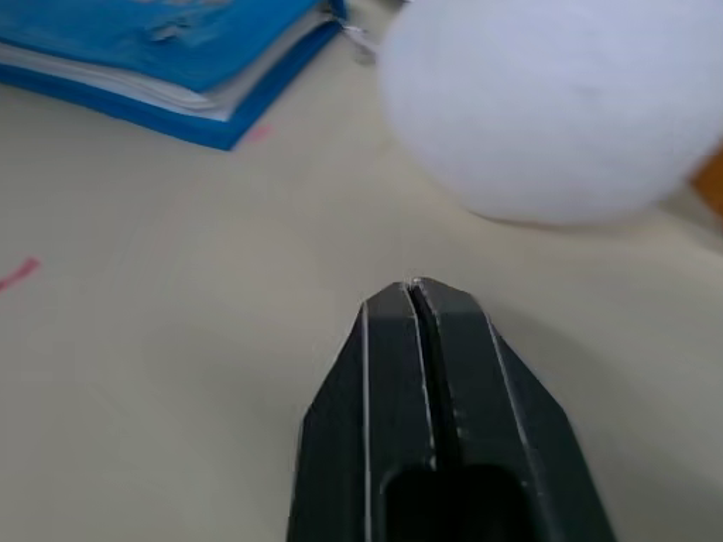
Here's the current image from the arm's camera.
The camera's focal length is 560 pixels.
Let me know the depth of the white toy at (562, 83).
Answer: About 108 millimetres.
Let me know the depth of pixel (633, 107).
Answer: About 107 millimetres.
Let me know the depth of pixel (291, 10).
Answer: About 195 millimetres.
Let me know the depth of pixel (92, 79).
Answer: About 194 millimetres.
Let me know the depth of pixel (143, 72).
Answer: About 181 millimetres.
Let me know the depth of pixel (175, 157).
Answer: About 176 millimetres.
